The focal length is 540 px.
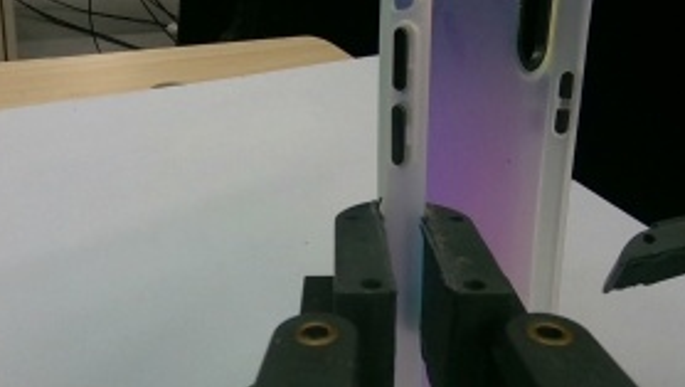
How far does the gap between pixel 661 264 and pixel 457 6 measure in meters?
0.094

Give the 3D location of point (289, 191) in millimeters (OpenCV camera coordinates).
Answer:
(-35, -1, 360)

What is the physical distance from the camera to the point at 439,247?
8.9 centimetres

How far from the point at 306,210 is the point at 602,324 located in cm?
21.1

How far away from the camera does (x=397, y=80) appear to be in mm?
98

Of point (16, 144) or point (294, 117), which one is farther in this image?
point (294, 117)

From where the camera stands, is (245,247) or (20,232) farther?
(245,247)

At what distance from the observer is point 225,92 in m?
0.441

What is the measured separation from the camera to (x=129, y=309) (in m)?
0.250

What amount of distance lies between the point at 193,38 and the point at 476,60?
145.7cm

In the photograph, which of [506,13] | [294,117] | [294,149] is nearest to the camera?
[506,13]

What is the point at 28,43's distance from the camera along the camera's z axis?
1573 millimetres

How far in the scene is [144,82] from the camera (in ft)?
1.480

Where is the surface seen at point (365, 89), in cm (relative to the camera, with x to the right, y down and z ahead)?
(2.3, -10.1, 52.8)

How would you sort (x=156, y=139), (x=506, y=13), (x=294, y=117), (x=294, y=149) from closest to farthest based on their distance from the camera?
1. (x=506, y=13)
2. (x=156, y=139)
3. (x=294, y=149)
4. (x=294, y=117)

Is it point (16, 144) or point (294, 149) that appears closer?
point (16, 144)

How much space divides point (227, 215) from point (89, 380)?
0.419ft

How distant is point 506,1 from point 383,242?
10.0 centimetres

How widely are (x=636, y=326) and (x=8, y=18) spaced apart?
1.642m

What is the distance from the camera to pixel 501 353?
7.0cm

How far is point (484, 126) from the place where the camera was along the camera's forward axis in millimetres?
160

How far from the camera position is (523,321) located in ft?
0.238

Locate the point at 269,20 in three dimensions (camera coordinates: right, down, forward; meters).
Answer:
(-0.178, -0.426, 1.339)
